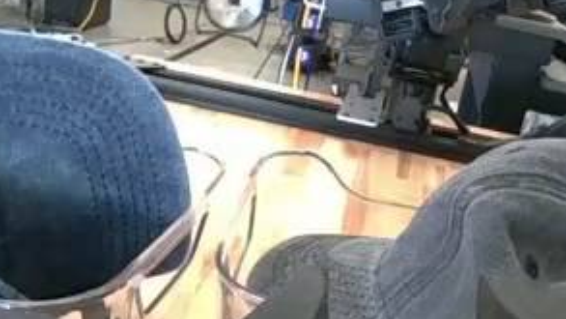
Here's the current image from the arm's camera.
Who is nearer to the camera, the surface at <91, 263> or the surface at <362, 176>? Answer in JSON.
Answer:
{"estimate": "surface at <91, 263>"}
Tell me if the surface at <99, 107> is nearer to the camera than 60 centimetres. Answer in JSON.
Answer:
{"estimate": true}
How far is the surface at <362, 176> away from the surface at <99, 107>? Answer in cm. Answer in JSON.
Answer:
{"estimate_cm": 36.9}
Can you tell me whether the surface at <356, 211> or the surface at <464, 265> is closer to the camera? Answer in JSON.
Answer:
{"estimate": "surface at <464, 265>"}
closer one? the surface at <209, 130> / the surface at <49, 103>
Answer in JSON.
Answer:
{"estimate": "surface at <49, 103>"}
